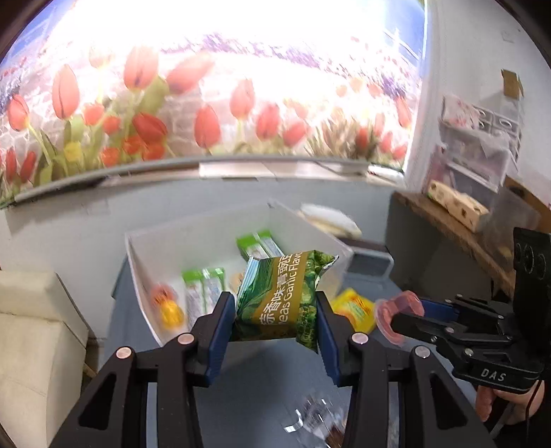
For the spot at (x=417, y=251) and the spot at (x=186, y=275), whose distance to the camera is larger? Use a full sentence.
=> For the spot at (x=417, y=251) versus the spot at (x=186, y=275), the deeper object is the spot at (x=417, y=251).
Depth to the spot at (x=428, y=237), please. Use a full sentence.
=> Looking through the camera, the spot at (x=428, y=237) is about 99.0 centimetres away.
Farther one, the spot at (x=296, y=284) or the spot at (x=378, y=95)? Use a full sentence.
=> Between the spot at (x=296, y=284) and the spot at (x=378, y=95), the more distant from the lens is the spot at (x=378, y=95).
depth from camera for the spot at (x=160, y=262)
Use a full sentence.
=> The estimated depth of the spot at (x=160, y=262) from the camera is 32.9 centimetres.
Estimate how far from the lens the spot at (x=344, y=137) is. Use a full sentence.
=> Looking through the camera, the spot at (x=344, y=137) is about 59.3 centimetres away.
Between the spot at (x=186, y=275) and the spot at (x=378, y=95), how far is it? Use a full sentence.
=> The direct distance between the spot at (x=378, y=95) and the spot at (x=186, y=275) works out to 72.6 centimetres.
